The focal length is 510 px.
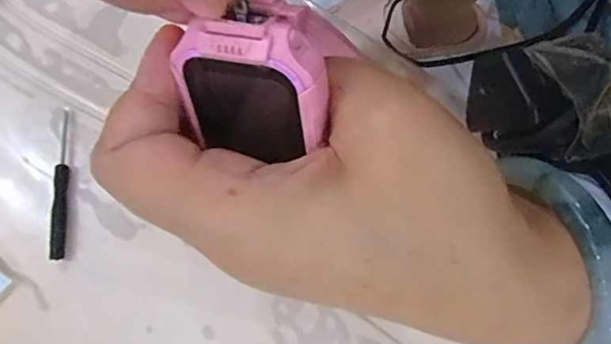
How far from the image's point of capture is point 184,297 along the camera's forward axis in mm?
254

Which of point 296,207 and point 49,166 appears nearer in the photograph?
point 296,207

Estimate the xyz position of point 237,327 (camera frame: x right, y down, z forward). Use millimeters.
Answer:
(-31, 73, 251)

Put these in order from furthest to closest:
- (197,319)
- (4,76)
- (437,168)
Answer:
(4,76) → (197,319) → (437,168)

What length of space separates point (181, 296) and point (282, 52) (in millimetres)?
162

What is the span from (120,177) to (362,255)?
0.066 m

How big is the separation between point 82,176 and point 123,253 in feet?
0.142

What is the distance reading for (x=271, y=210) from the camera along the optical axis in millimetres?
133

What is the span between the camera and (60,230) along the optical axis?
0.260 m

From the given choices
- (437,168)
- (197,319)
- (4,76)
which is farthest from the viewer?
(4,76)

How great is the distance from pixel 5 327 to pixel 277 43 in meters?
0.213

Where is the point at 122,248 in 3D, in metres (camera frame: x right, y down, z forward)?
(-0.087, 0.037, 0.259)

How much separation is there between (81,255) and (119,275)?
0.021 meters

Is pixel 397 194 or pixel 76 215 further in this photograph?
pixel 76 215

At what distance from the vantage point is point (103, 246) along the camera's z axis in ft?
0.853

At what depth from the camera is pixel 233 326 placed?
251 millimetres

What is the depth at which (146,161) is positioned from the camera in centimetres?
13.9

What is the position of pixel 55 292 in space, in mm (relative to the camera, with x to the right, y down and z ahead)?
(-117, 57, 259)

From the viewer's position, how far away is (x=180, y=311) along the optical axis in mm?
254

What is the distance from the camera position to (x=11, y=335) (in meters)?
0.259

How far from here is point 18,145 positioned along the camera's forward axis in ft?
0.894

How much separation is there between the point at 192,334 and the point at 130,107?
14.3 centimetres
